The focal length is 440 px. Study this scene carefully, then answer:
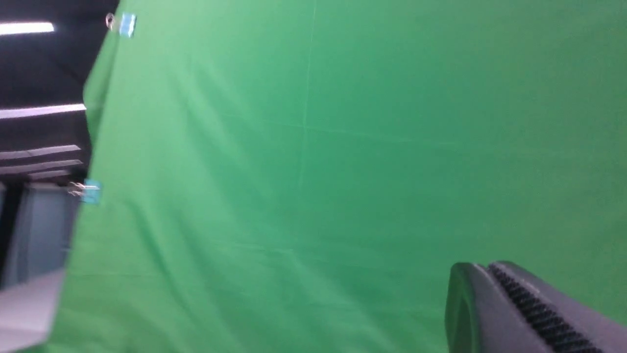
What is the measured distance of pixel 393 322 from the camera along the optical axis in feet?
2.220

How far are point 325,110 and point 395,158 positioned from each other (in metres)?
0.136

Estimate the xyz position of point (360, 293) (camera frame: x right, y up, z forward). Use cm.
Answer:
(7.0, -17.1, 68.1)

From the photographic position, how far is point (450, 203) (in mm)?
697

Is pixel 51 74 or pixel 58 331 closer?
pixel 58 331

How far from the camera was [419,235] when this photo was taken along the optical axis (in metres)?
0.691

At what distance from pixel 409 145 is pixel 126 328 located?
514 millimetres

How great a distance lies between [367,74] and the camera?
0.718m

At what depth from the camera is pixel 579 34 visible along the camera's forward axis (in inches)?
28.53

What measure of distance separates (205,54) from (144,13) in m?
0.127

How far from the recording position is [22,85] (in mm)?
2310

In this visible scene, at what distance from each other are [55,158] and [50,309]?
2.053 metres

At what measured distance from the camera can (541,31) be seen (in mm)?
724

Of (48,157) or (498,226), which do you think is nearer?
(498,226)

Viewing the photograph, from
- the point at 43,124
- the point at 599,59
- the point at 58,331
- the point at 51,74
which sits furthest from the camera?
the point at 43,124

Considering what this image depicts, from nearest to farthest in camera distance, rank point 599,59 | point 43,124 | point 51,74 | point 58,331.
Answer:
point 58,331
point 599,59
point 51,74
point 43,124

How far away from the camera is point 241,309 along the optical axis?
26.49 inches

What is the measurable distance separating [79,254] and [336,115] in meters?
0.456

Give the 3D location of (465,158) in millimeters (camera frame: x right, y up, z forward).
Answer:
(239, 37, 706)

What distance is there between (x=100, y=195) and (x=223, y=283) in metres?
0.241

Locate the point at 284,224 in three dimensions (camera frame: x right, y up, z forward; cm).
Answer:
(-4.7, -6.7, 69.5)

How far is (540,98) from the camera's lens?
2.347ft
